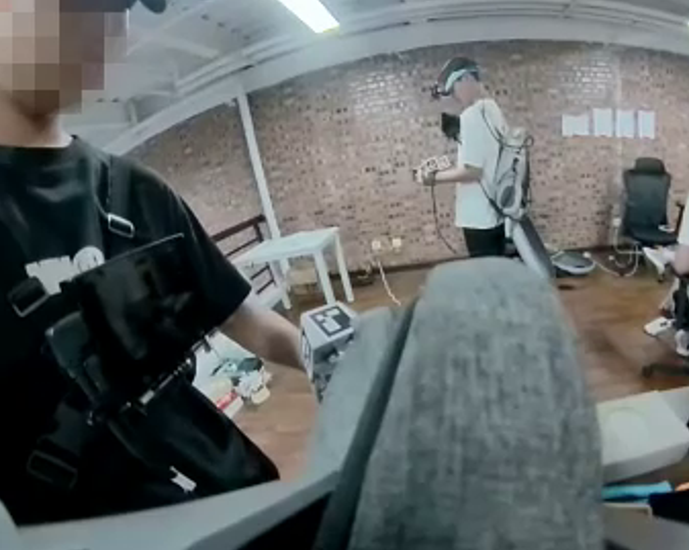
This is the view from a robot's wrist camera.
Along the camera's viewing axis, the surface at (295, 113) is 331.2 cm out.
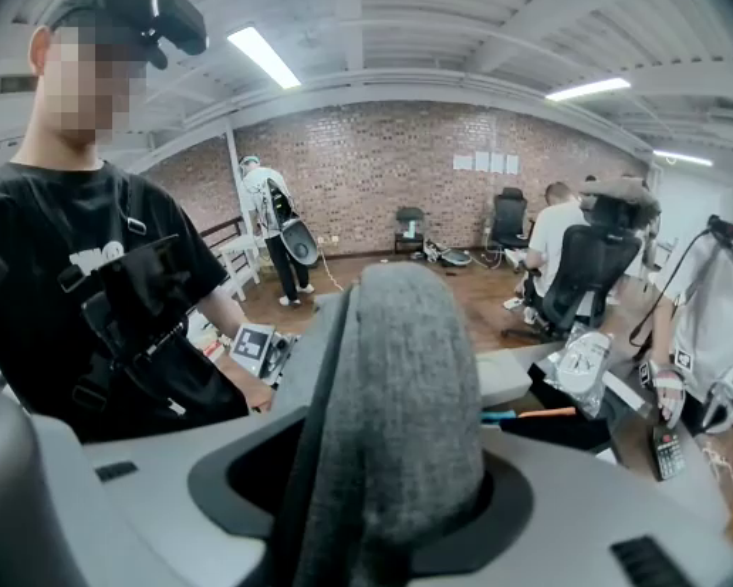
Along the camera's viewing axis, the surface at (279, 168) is 286.2 cm out.
